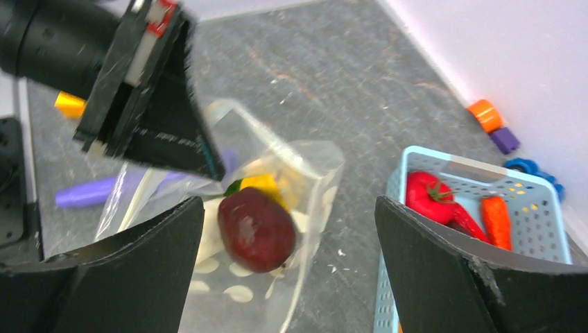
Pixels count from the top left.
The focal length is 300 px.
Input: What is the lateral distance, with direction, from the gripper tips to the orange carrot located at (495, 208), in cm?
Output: 29.3 cm to the right
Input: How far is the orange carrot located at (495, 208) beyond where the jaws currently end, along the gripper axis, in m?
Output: roughly 0.143 m
